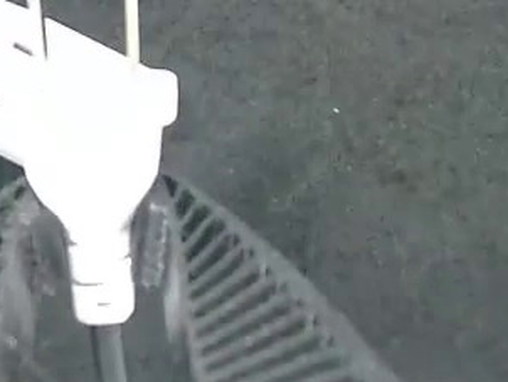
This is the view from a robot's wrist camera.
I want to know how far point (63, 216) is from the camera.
11.3 centimeters.
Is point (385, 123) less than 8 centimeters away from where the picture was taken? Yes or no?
No.
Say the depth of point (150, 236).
11.5 centimeters.
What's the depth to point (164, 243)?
11.2 centimeters.
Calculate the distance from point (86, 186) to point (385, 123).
9.8 centimeters.
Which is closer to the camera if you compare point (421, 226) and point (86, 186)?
Point (86, 186).
